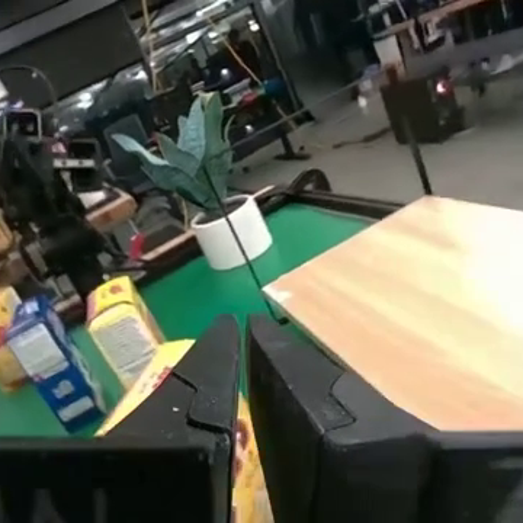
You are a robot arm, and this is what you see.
the wooden board @ <490, 307> lateral offset from jaws: 6 inches to the right.
camera-to-blue cereal box @ <41, 343> distance: 17 inches.
Own-frame vertical gripper shift toward the blue cereal box @ <41, 343>: Down.
the blue cereal box @ <41, 343> side relative to gripper (left/right): Left.
